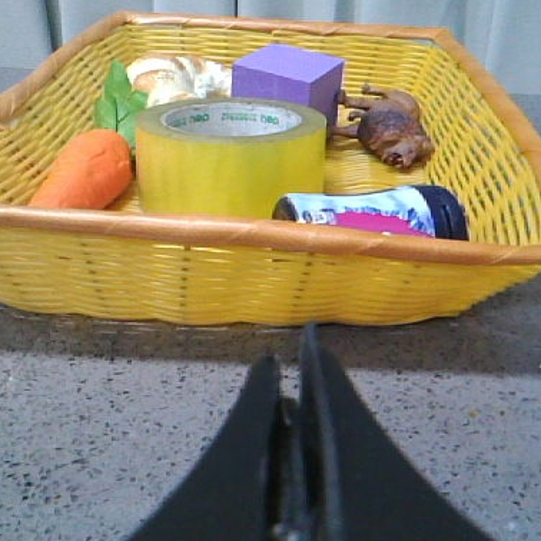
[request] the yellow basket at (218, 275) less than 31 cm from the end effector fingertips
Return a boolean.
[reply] True
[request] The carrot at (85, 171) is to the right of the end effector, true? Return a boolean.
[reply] False
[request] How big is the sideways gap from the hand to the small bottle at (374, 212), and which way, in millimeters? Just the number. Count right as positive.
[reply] 34
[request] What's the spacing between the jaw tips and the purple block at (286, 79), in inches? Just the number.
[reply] 14.5
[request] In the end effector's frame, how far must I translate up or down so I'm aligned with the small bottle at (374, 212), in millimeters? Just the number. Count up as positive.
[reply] -33
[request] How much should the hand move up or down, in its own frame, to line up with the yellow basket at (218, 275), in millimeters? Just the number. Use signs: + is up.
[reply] -44
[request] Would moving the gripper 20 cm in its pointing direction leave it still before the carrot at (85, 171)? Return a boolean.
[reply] True
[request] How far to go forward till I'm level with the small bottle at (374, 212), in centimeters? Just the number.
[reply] 18.2
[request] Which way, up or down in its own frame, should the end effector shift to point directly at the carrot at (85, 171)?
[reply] down
